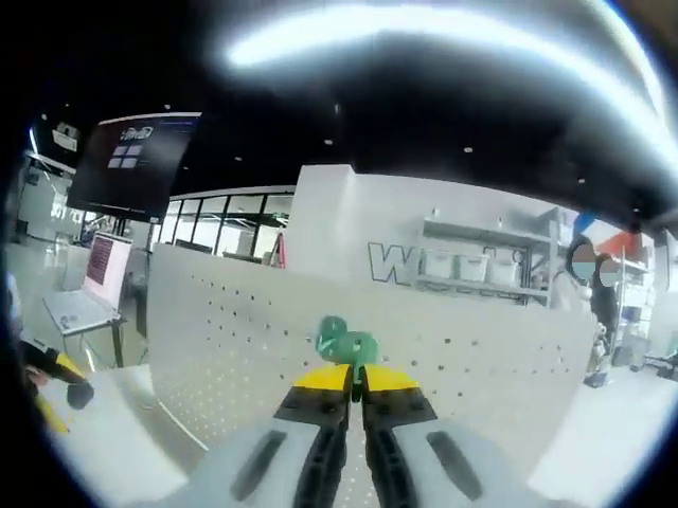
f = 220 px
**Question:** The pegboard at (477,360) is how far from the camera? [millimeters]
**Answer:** 165

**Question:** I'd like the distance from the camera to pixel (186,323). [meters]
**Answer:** 0.262

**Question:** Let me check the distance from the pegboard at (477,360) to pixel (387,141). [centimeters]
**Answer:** 252.6

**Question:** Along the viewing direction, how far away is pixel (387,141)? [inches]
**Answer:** 88.2

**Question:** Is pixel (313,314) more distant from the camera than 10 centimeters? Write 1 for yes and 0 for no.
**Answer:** 1

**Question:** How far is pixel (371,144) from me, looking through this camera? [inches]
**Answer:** 92.1

